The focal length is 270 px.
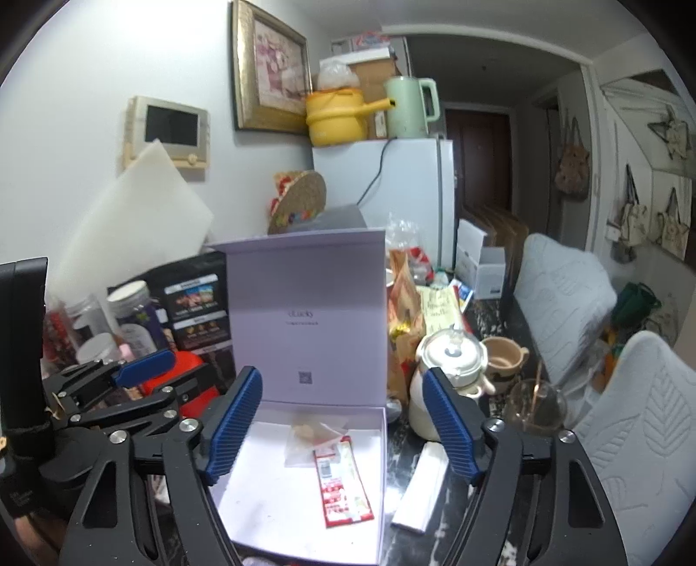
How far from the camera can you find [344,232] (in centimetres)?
29.0

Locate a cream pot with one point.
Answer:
[448, 369]

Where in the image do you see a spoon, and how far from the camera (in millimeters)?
(537, 380), 281 millimeters

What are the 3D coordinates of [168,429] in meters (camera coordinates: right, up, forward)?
(-0.078, -0.059, 0.091)

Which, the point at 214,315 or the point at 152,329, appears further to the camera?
the point at 214,315

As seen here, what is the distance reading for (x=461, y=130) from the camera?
2.810m

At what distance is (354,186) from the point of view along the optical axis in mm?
903

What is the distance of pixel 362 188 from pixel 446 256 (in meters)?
0.389

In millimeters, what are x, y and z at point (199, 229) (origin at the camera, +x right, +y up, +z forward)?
(-314, 149, 518)

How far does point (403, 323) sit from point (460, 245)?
1.931ft

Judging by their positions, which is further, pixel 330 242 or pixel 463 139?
pixel 463 139

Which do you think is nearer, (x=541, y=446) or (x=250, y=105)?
(x=541, y=446)

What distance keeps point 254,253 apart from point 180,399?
24.9 cm

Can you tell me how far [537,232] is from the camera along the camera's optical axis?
97.50 inches

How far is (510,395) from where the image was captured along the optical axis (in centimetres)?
27.5

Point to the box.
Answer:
[382, 478]

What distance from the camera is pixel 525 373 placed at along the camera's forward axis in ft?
1.389

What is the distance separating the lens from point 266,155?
0.761m

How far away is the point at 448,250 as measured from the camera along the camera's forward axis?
35.49 inches

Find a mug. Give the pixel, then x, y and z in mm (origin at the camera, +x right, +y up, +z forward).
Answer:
[502,358], at (283, -107, 405)

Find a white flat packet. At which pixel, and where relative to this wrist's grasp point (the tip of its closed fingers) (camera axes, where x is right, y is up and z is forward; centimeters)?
(422, 488), offset (9.7, -19.9, 12.9)

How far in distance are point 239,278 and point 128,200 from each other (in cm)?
28.3
